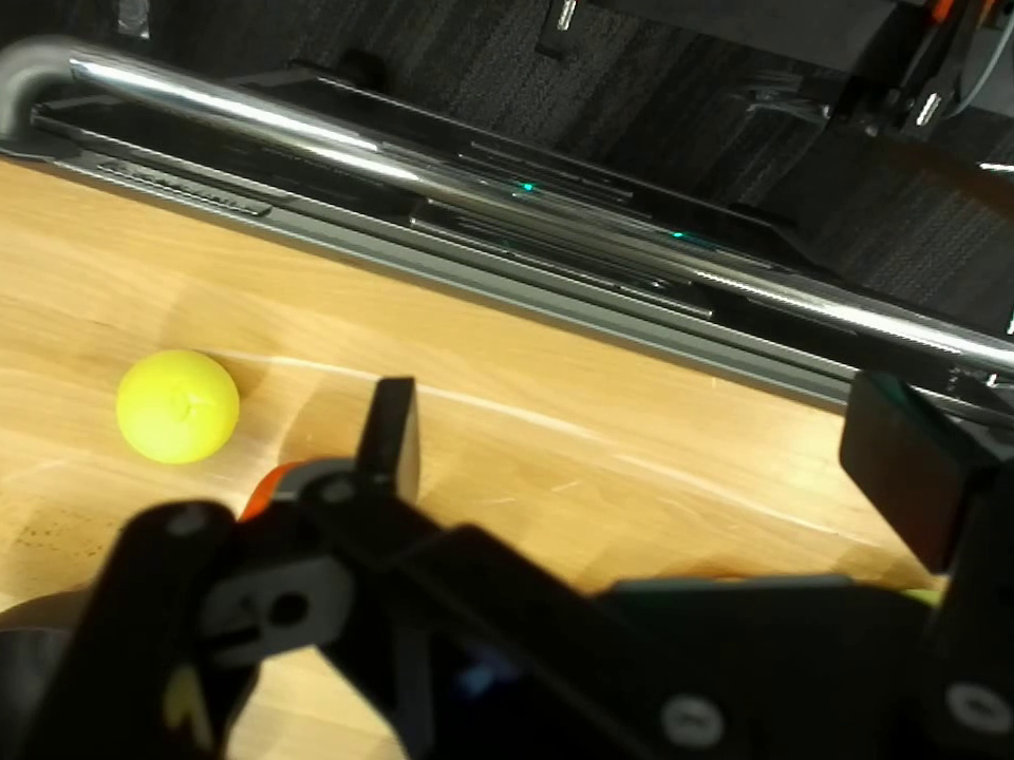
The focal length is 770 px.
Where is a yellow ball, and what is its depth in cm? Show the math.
Pixel: (176, 407)
Opposite edges: (177, 350), (177, 462)
Size in the image = 462 − 350 = 112 px
Actual size ≈ 5.8 cm
Distance = focal length × actual size ÷ size in the image = 770 × 5.8 ÷ 112 = 39.9 cm
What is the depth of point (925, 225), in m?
1.220
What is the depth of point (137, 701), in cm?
7.8
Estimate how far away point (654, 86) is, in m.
1.150
